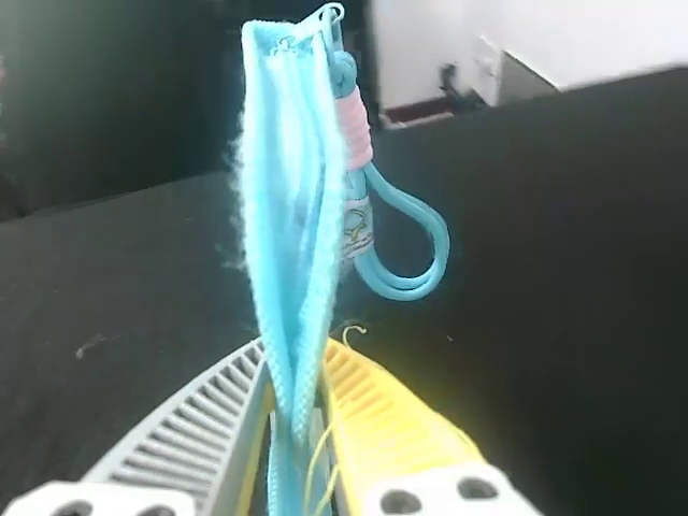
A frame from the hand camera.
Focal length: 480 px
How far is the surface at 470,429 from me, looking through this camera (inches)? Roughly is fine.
12 in

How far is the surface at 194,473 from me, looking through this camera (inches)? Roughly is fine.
3 in

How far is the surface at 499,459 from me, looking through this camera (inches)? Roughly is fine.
12 in

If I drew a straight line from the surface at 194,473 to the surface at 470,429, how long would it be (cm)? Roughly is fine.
26 cm

